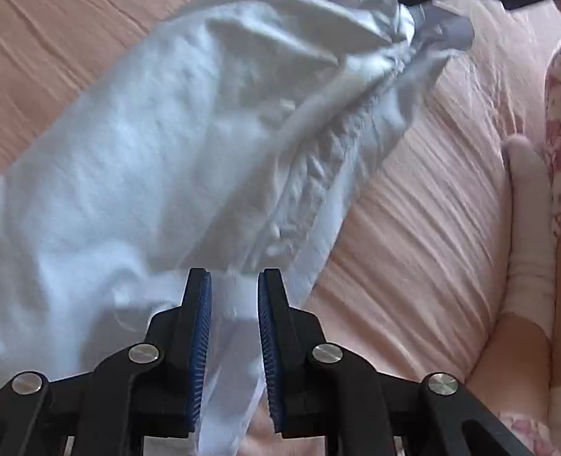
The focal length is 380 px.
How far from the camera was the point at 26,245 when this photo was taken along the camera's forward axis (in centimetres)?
13.9

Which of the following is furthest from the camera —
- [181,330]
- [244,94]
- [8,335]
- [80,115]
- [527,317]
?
[527,317]

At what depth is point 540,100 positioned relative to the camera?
1.281 feet

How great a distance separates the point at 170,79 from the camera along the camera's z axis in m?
0.182

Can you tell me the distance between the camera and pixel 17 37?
6.65 inches

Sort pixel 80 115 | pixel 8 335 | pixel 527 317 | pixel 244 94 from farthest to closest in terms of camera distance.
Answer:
1. pixel 527 317
2. pixel 244 94
3. pixel 80 115
4. pixel 8 335

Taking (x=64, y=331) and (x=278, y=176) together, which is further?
(x=278, y=176)

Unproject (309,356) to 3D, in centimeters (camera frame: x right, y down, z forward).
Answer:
(0.7, 2.9, 8.2)

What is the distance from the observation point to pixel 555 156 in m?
0.279

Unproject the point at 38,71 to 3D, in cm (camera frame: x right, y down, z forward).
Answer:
(-13.7, -8.7, 17.2)

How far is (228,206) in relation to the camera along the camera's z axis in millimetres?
185

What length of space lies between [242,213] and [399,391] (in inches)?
4.93

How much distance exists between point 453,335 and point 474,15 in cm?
37.7

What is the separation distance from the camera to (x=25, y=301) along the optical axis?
0.134 meters

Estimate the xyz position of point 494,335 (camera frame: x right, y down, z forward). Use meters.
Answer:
(0.170, 0.089, 0.260)

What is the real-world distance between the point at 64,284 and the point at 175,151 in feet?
0.271

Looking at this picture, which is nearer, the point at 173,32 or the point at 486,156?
the point at 173,32

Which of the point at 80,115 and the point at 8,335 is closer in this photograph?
the point at 8,335

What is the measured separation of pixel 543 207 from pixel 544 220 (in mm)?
14

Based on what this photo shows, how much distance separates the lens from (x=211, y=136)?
18.8 centimetres

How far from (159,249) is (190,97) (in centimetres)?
8.0

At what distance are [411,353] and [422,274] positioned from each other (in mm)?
52

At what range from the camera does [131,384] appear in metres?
0.069
